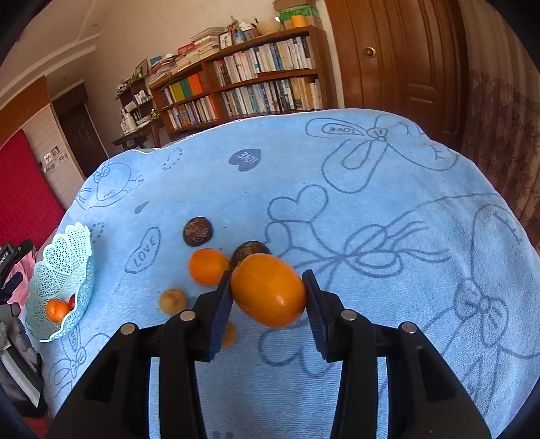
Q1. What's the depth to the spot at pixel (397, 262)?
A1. The distance from the camera to the spot at pixel (397, 262) is 16.6 cm.

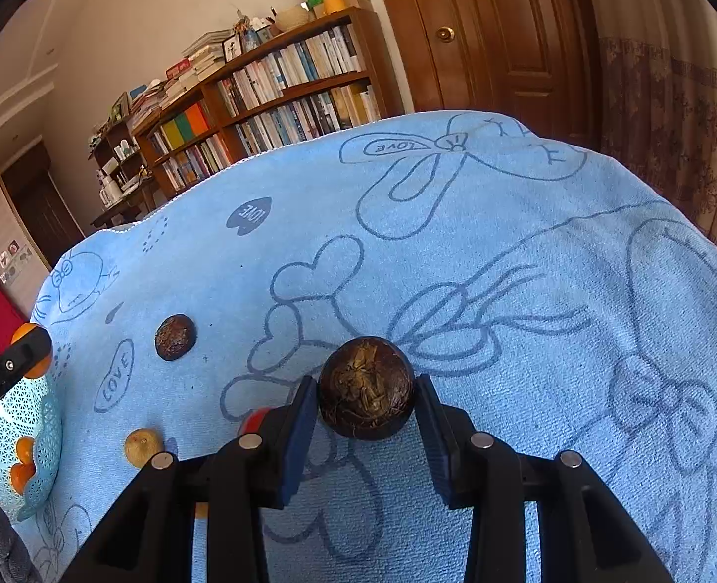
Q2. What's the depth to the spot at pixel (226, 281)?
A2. The distance from the camera to the spot at pixel (226, 281) is 25.3 cm.

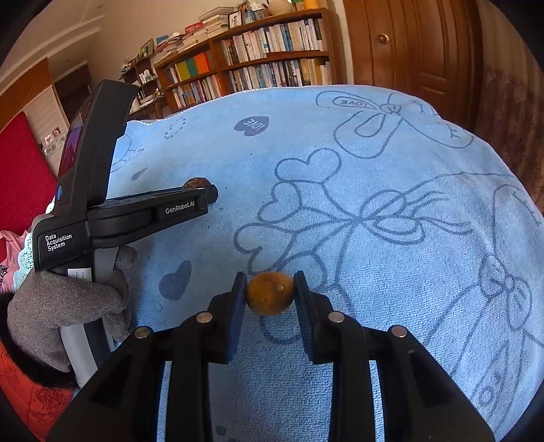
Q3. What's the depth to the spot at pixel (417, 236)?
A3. The distance from the camera to the spot at pixel (417, 236) is 14.1 cm.

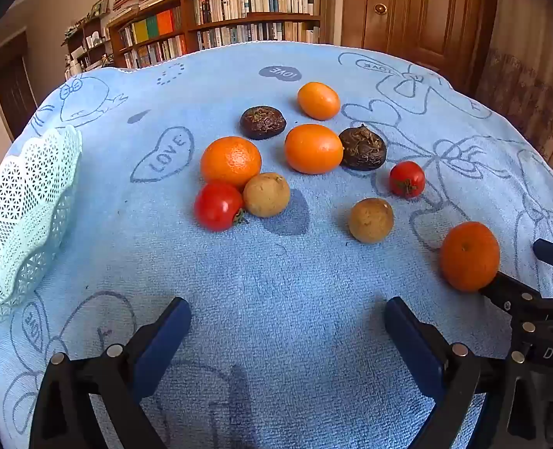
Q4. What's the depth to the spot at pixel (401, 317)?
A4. The distance from the camera to the spot at pixel (401, 317) is 8.6 cm.

